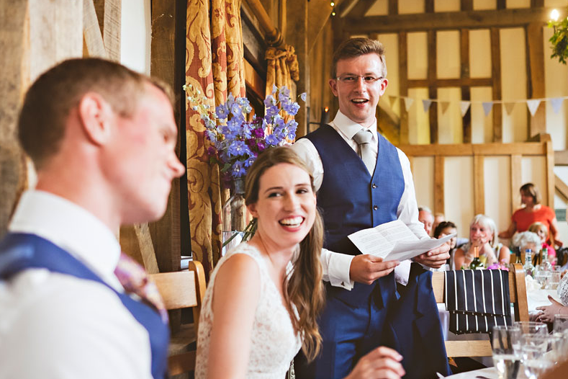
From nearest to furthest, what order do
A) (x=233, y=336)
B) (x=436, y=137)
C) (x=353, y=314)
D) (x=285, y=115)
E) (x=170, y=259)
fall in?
1. (x=233, y=336)
2. (x=353, y=314)
3. (x=170, y=259)
4. (x=285, y=115)
5. (x=436, y=137)

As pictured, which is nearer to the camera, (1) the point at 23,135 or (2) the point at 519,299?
(1) the point at 23,135

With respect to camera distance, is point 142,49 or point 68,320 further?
point 142,49

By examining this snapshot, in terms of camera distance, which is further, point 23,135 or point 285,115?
point 285,115

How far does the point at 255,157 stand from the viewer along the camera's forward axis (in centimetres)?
220

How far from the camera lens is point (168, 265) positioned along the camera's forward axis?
2.35 metres

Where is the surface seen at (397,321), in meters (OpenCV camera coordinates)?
(0.38, 0.45, 1.84)

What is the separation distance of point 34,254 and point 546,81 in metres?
9.09

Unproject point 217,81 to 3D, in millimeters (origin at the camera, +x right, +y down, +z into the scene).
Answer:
(-312, -508, 2579)

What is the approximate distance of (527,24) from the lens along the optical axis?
853cm

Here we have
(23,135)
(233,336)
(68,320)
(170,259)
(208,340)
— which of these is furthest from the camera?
(170,259)

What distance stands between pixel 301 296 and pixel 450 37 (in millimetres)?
8119

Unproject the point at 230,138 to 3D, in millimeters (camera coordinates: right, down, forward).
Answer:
(-215, -202, 2176)

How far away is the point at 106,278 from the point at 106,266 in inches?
2.1

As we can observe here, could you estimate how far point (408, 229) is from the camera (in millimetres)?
1877

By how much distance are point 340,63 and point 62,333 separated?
1.63 meters

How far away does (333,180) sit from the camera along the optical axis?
188 cm

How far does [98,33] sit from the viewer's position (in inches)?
56.9

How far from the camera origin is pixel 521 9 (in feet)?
27.9

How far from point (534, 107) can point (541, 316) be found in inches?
230

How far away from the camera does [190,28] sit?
2.36m

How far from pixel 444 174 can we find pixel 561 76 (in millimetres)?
2332

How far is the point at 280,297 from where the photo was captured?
142 centimetres
